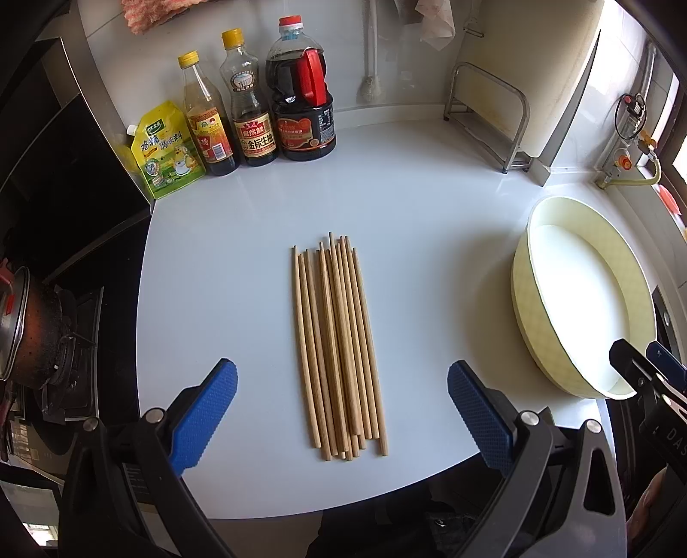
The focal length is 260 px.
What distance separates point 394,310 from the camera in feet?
0.947

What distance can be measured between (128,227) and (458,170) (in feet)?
2.111

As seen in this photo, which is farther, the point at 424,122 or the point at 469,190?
the point at 424,122

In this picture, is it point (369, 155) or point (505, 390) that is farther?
point (369, 155)

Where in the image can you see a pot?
(30,326)

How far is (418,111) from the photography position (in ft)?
1.553

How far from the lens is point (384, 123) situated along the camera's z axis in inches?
19.00

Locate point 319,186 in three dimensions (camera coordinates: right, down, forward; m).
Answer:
(-0.036, -0.157, 0.388)

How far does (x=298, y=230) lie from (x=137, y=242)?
1.032 feet

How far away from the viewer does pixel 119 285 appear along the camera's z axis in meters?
0.326

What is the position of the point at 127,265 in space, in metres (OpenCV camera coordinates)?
(-0.376, -0.039, 0.344)

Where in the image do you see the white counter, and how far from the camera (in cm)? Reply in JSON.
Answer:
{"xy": [241, 258], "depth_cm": 33.2}

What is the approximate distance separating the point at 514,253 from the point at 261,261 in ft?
1.156

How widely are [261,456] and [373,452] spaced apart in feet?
0.372

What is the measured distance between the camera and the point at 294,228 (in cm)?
35.0

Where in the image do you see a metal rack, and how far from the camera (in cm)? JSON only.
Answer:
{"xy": [524, 116], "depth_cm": 28.6}

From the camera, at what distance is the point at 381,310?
0.950ft

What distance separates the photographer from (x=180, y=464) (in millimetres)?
55

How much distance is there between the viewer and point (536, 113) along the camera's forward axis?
0.877 ft

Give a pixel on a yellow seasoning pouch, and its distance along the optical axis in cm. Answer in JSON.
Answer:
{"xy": [165, 150], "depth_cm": 36.3}
